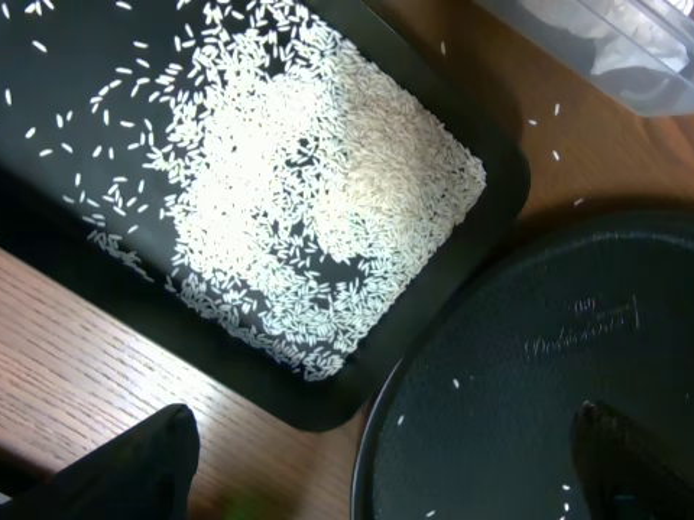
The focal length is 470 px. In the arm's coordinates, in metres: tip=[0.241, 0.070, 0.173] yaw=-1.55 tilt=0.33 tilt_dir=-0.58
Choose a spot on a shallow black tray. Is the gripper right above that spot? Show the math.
Shallow black tray: at (7, 59)
Spot straight below the gripper: (326, 260)
Offset right in the picture ≈ -0.153 m
Offset up in the picture ≈ 0.102 m
Picture right, in the arm's axes = (cos(yaw), sin(yaw)) = (cos(-1.55), sin(-1.55)) = (0.021, -1.000)
Picture up, in the arm's axes = (-sin(yaw), cos(yaw)) = (1.000, 0.021)
Move = offset right × picture right + offset up × picture up = -0.153 × (0.021, -1.000) + 0.102 × (1.000, 0.021) = (0.099, 0.155) m
Goal = tip + move = (0.241, 0.070) + (0.099, 0.155) = (0.340, 0.225) m
Distance to move = √(0.099² + 0.155²) = 0.184 m
Lined up (within 0.02 m)? 0.184 ≥ 0.02, so no
